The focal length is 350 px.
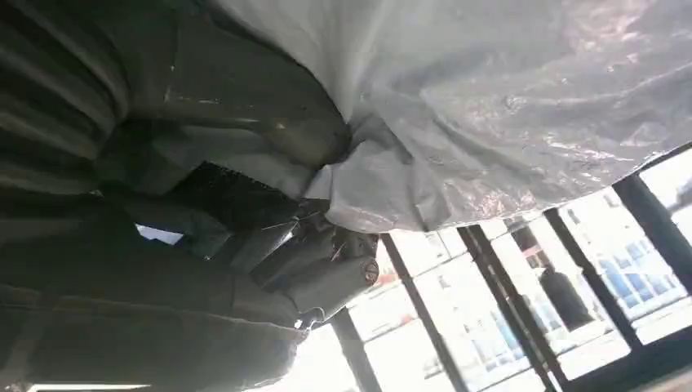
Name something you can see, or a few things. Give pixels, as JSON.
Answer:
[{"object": "parcel", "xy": [506, 106]}]

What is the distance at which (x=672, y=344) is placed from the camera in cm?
177.6

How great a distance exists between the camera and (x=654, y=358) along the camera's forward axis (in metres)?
1.776
